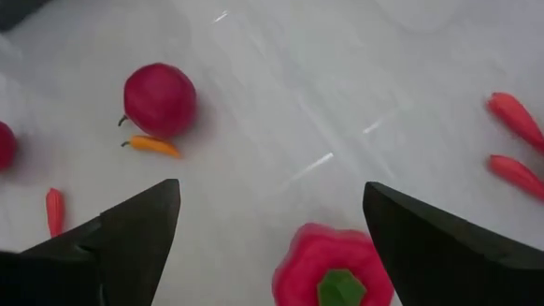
[request] Going from the bottom of the image toward the top, which do you get to later: the red pepper at (326,249) or the small orange pepper at (142,142)?
[reply] the small orange pepper
[request] Cutting a strip off one side of this photo to lose the small orange pepper at (142,142) but keep the red pepper at (326,249), which side should I cut, left or right?
[reply] left
[request] Taking the top-left corner as the origin, which would have the maximum y pixel coordinate, the red pepper at (326,249) or the small orange pepper at (142,142)?
[reply] the red pepper
[request] If a depth image from this camera shows near things brighter, would the small orange pepper at (142,142) appear brighter than the red pepper at (326,249)?
[reply] no
[request] If the gripper were directly over the small orange pepper at (142,142) but should be over the red pepper at (326,249), which way should it shift to correct the error, right or left?
[reply] right
